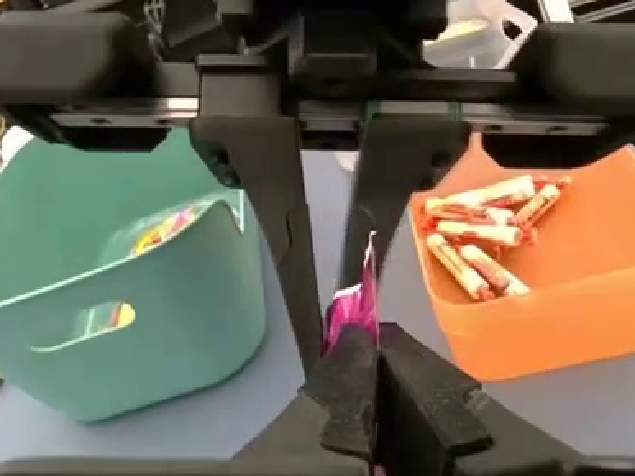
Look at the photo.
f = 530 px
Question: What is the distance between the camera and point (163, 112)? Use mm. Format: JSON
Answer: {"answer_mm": 157}

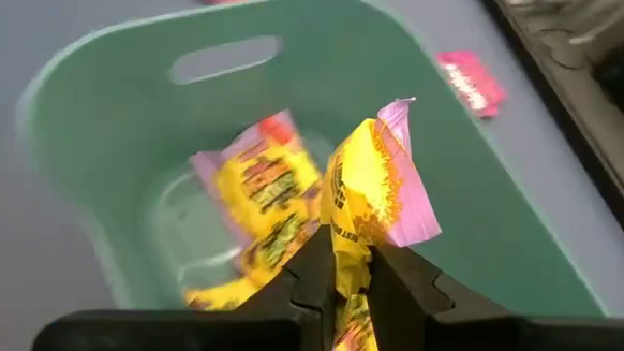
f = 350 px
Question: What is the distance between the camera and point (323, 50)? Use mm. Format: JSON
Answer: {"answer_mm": 211}

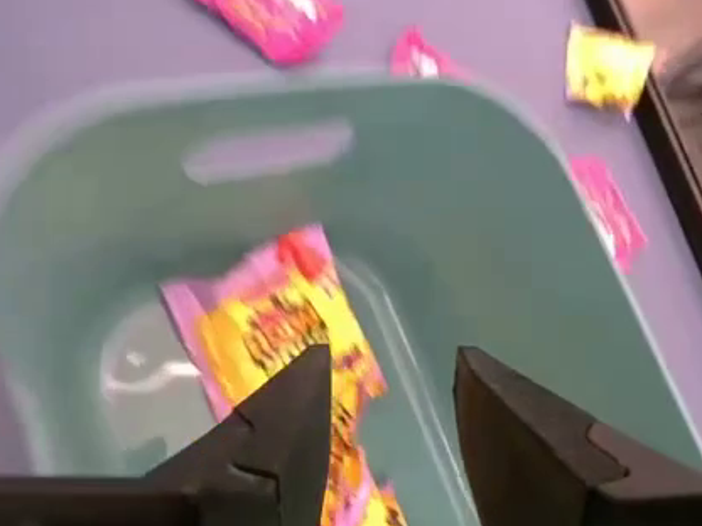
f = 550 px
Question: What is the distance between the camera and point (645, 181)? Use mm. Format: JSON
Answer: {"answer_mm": 425}

